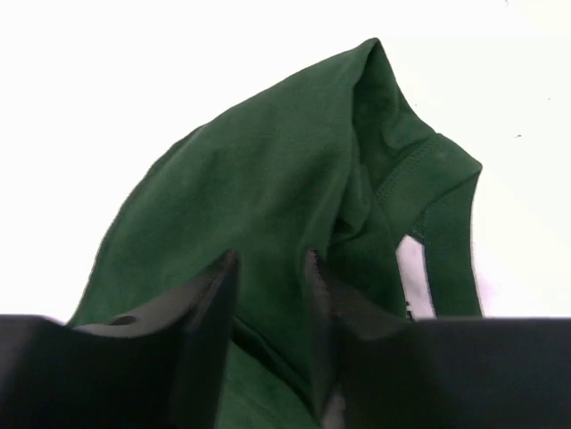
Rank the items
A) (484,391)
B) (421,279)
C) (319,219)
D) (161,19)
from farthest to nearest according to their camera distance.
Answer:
1. (161,19)
2. (421,279)
3. (319,219)
4. (484,391)

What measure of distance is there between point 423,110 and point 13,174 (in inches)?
10.06

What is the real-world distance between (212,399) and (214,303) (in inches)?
1.02

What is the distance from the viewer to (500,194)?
0.568 ft

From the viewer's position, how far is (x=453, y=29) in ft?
0.564

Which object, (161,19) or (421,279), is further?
(161,19)

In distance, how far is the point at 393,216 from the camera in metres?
0.163

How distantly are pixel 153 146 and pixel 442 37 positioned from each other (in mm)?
167

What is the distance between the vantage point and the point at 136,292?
179mm

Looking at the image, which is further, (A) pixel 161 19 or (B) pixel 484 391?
(A) pixel 161 19

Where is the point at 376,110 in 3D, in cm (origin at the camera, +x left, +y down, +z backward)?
(-4.1, -5.0, -16.0)

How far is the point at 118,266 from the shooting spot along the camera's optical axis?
6.94 inches

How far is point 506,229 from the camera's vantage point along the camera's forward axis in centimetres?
17.4

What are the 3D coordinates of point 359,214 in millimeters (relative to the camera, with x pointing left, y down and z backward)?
(-33, -2, -154)

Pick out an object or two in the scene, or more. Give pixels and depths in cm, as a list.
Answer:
- green sleeve [250,170]: 15.8 cm

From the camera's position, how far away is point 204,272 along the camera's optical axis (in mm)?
114

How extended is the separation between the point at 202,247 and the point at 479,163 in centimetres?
13.6

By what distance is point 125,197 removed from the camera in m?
0.213
